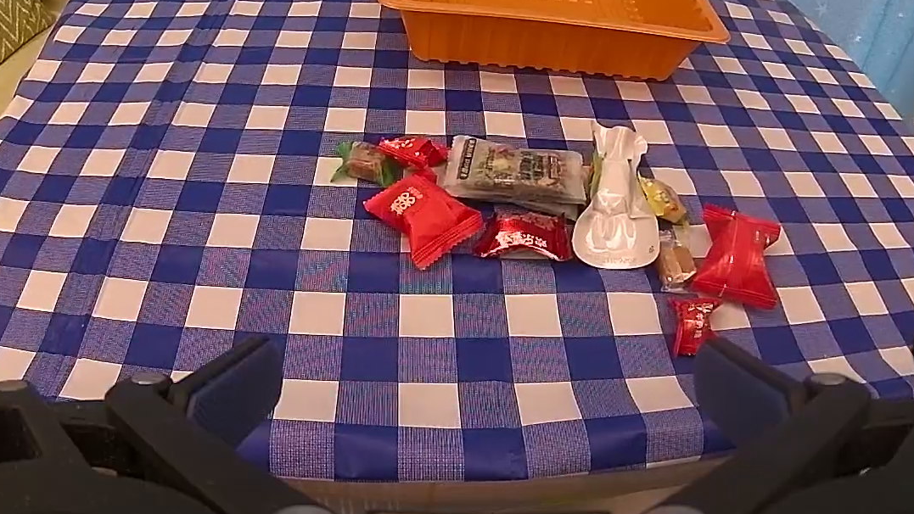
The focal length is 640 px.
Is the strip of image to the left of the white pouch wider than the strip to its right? yes
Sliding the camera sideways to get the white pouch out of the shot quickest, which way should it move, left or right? left
